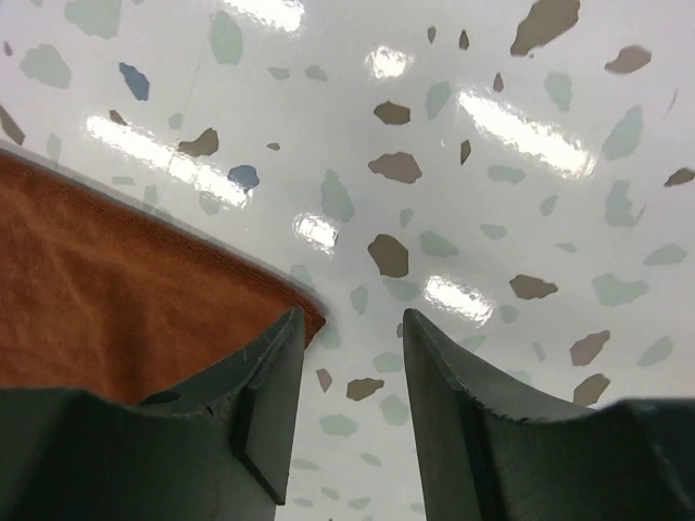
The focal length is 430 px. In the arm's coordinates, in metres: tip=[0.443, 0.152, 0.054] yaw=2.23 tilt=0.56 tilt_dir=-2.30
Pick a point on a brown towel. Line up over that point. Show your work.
Brown towel: pixel (119, 306)
Where the gripper would land: (364, 277)
Gap right in the picture ~ -0.115 m
Gap up in the picture ~ -0.017 m
Picture right, in the arm's axes = (cos(yaw), sin(yaw)) = (cos(2.23), sin(2.23)) = (-0.612, 0.790)
Picture up, in the arm's axes = (-sin(yaw), cos(yaw)) = (-0.790, -0.612)
Move = gap right * picture right + gap up * picture up = -0.115 * (-0.612, 0.790) + (-0.017) * (-0.790, -0.612) = (0.084, -0.080) m
New position = tip + move = (0.443, 0.152) + (0.084, -0.080) = (0.527, 0.072) m
Length of the move = sqrt(0.084**2 + (-0.080)**2) = 0.116 m
Lined up before moving (within 0.02 m)? 0.116 >= 0.02, so no
